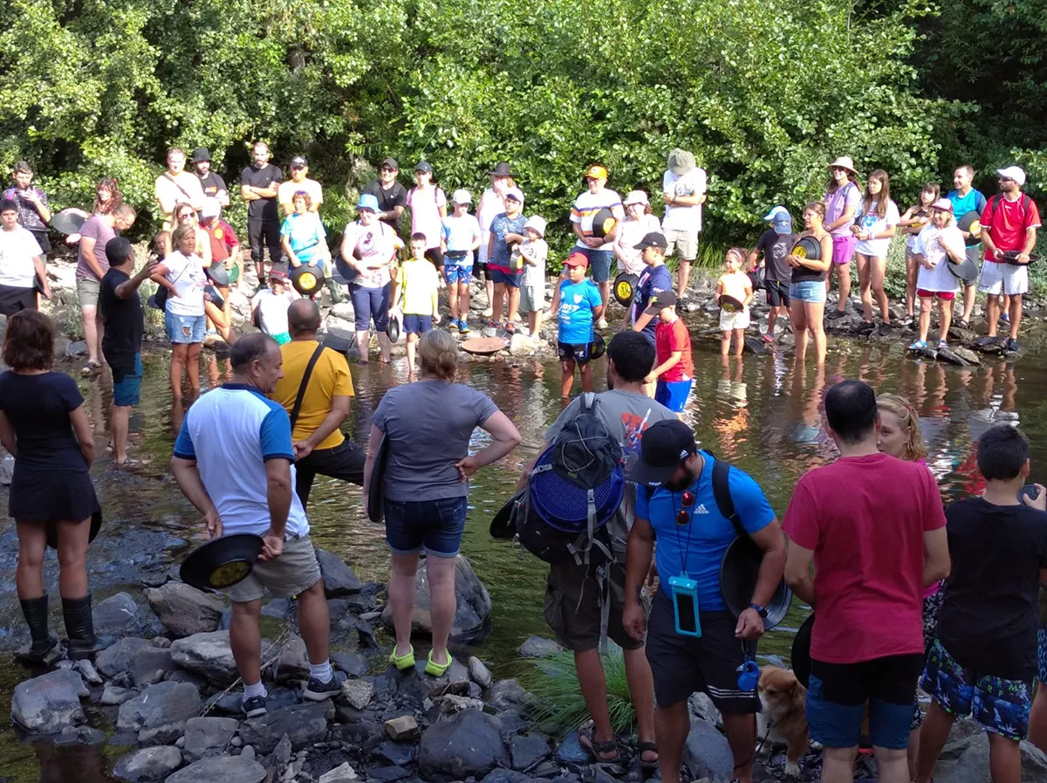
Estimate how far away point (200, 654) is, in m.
5.863
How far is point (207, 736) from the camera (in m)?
5.281
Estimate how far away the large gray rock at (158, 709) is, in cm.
550.8
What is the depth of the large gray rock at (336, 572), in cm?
707.0
